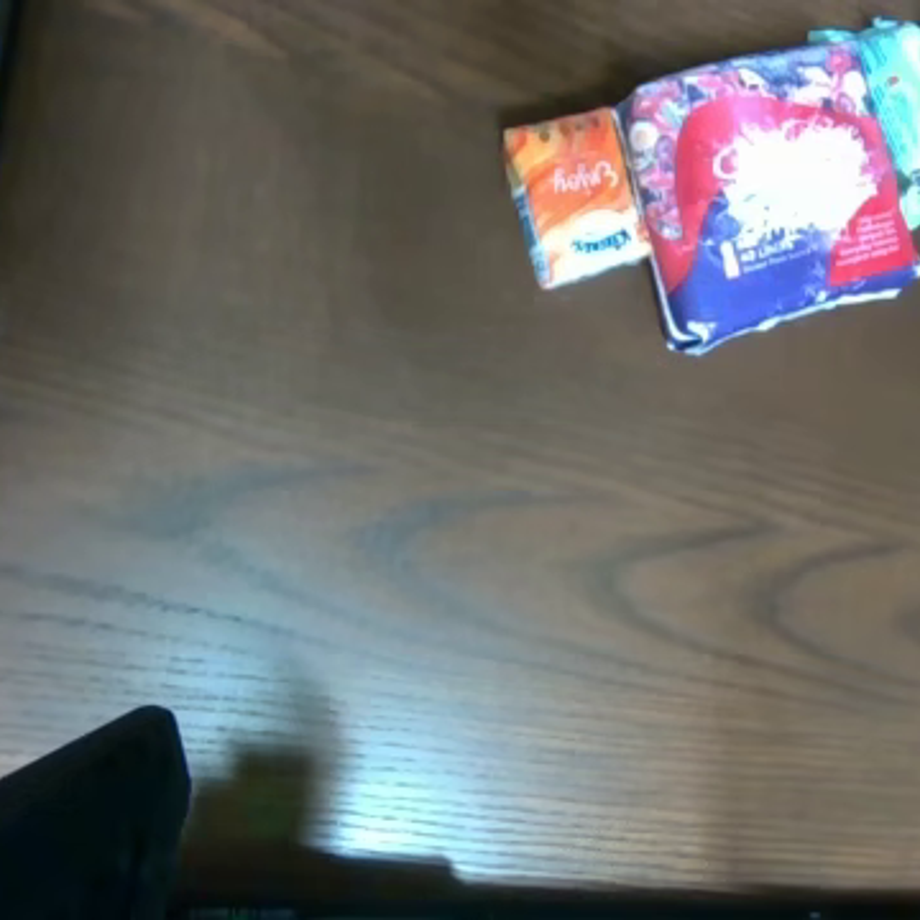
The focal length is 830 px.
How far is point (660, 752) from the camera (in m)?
0.438
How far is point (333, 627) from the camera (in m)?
0.394
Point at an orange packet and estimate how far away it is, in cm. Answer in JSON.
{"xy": [566, 157], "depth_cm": 38.5}
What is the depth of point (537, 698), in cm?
42.1
